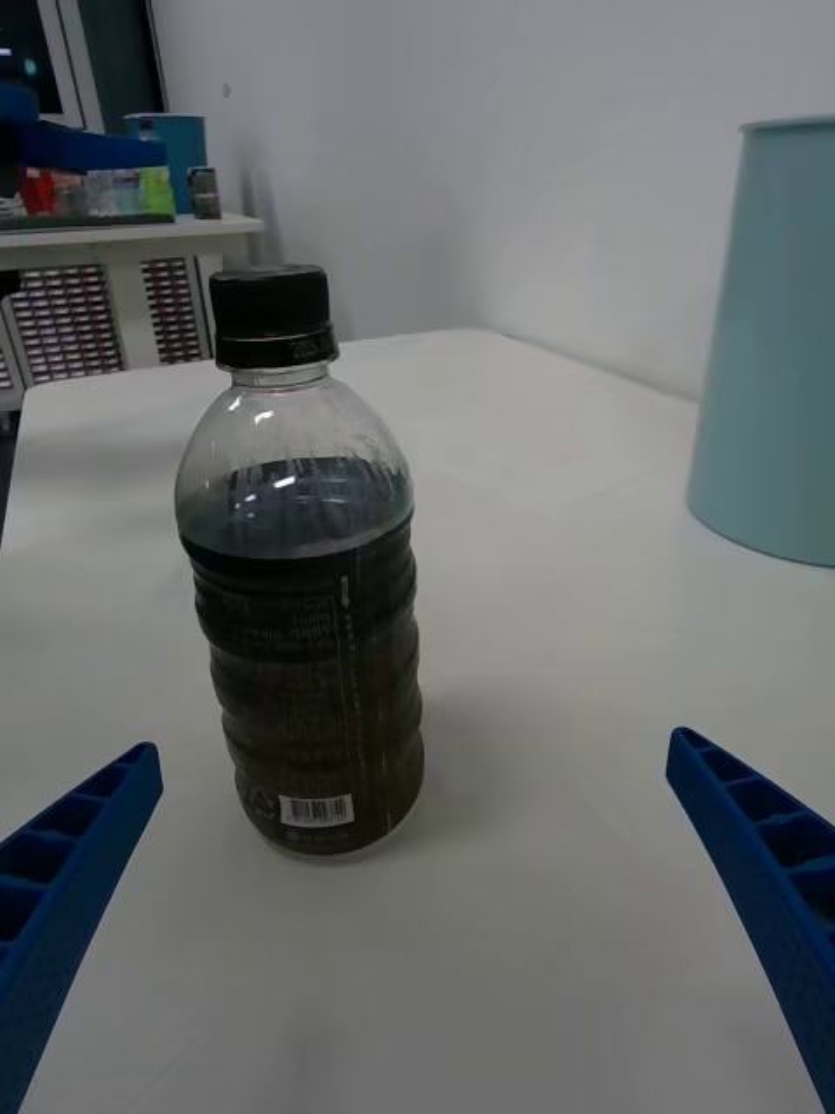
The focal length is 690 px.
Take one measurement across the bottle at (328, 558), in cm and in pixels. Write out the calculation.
Real size ≈ 6.1 cm
Edge pixels: (192, 565), (413, 555)
Size in pixels = √((413 − 192)² + (565 − 555)²) = 221 px
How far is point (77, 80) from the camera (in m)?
2.68
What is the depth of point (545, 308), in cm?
84.2
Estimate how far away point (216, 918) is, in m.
0.21
